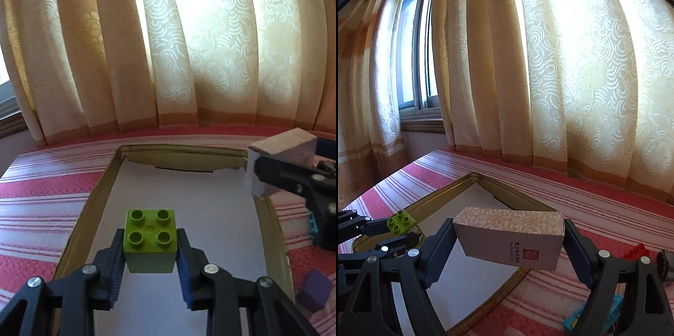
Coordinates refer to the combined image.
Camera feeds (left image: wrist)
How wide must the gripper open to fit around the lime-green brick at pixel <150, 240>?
about 0.031 m
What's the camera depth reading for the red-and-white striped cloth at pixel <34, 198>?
about 0.277 m
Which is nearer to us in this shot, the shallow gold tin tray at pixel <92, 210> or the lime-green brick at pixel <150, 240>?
the lime-green brick
